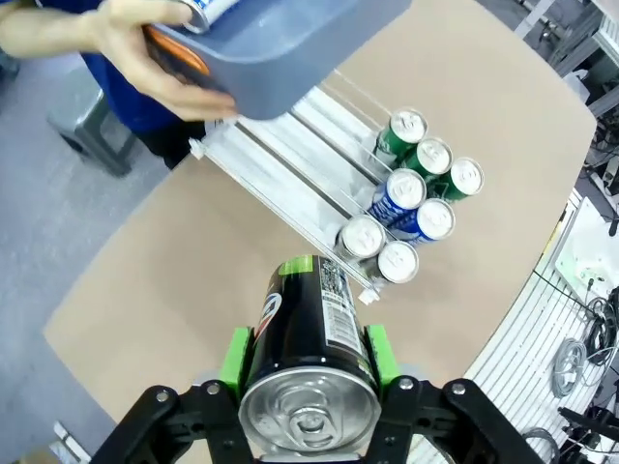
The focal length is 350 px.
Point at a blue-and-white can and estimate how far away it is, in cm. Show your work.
Position in the image: (430, 222)
Endpoints: (415, 210), (436, 241)
Apparent size = sqrt((436 - 415)^2 + (241 - 210)^2) = 37 px
True size: about 4.6 cm
Depth = focal length * true size / apparent size = 350 * 4.6 / 37 = 43.5 cm
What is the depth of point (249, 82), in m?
0.23
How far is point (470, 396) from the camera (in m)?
0.10
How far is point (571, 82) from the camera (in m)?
1.41
